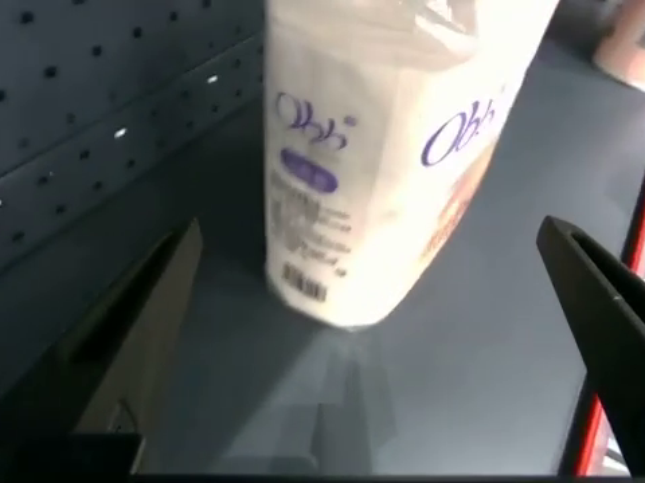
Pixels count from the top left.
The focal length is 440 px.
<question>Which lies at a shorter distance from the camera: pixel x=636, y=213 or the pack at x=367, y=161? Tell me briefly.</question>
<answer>The nearer one is the pack at x=367, y=161.</answer>
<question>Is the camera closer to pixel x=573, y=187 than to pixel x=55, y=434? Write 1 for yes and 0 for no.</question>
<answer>0</answer>
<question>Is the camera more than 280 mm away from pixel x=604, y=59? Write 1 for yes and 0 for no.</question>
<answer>1</answer>
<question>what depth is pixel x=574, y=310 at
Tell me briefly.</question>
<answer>104 mm, roughly.</answer>
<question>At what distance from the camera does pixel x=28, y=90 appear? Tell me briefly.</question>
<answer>I'd estimate 205 mm.</answer>
